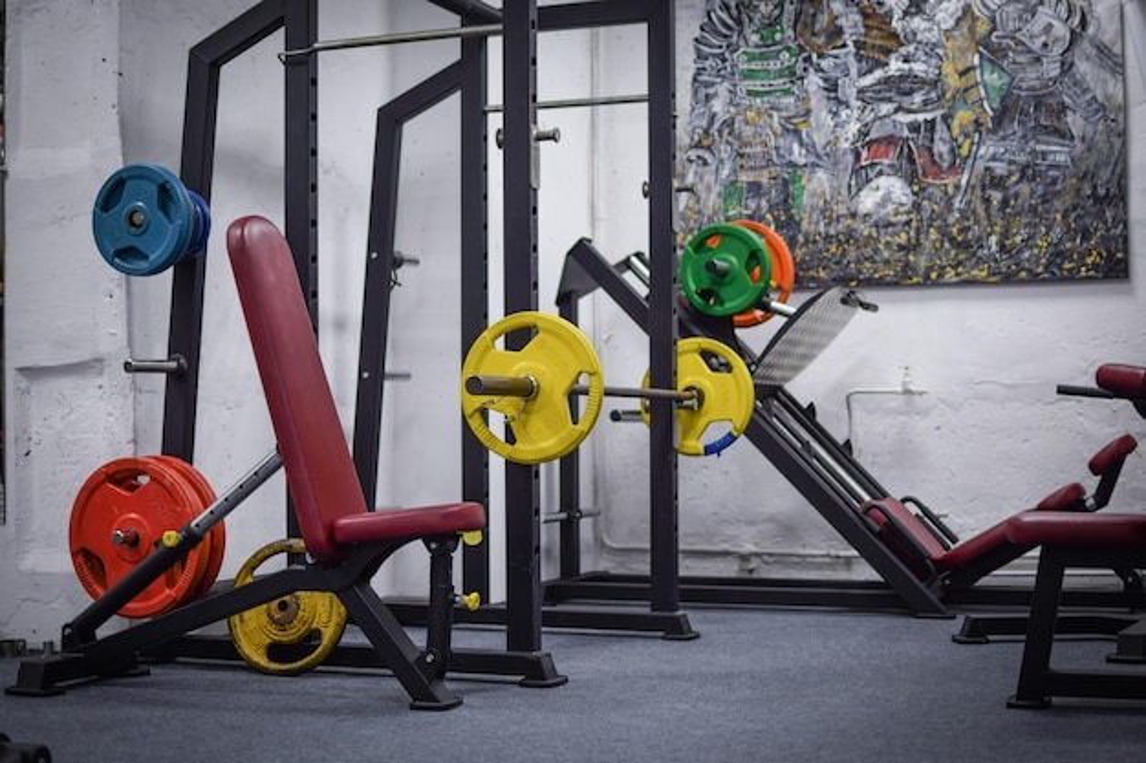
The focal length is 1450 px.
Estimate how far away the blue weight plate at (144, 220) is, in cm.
376.0
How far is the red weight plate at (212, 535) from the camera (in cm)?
371.9
